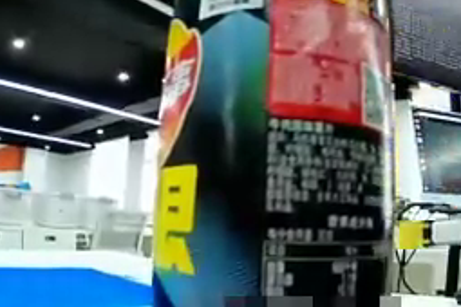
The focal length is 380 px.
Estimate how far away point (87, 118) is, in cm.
569.9
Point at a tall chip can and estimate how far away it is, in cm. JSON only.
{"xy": [273, 204], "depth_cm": 7.4}
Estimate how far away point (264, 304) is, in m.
0.07
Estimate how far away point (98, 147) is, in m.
5.92
